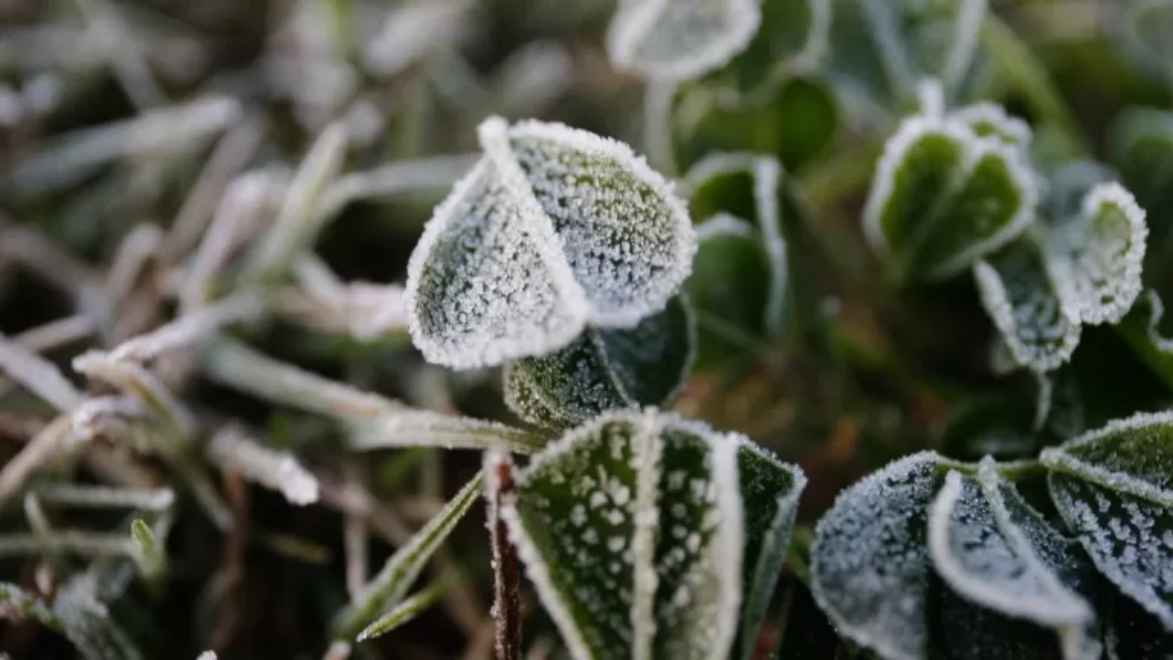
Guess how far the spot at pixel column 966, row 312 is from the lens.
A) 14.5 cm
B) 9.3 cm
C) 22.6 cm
B
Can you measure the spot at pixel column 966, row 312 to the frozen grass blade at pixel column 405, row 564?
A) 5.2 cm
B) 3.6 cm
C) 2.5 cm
B
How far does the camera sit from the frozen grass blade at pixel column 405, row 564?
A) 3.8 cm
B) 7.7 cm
B
